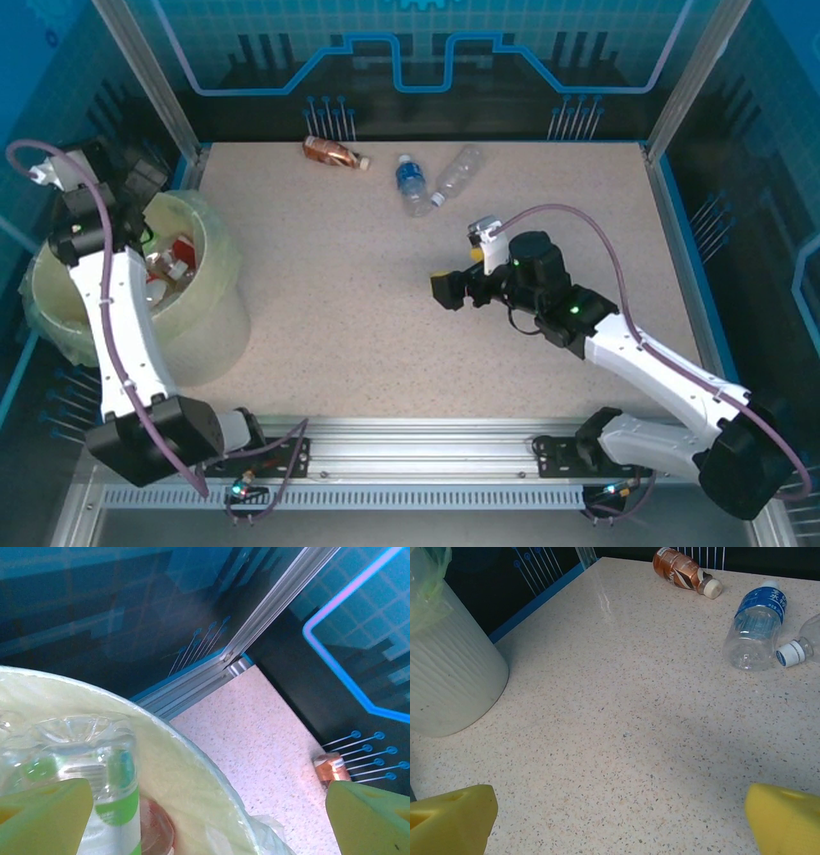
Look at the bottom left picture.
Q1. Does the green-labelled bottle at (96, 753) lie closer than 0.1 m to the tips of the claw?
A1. yes

